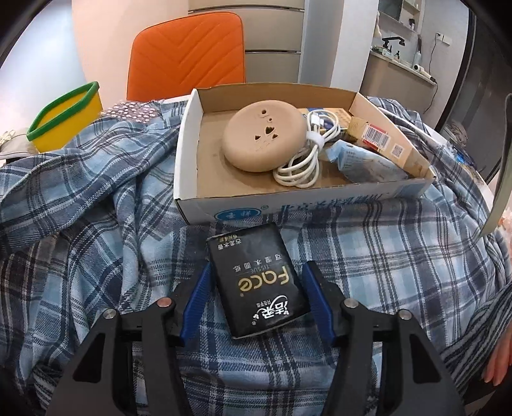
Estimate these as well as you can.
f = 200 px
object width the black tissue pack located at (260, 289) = 4.5 centimeters.
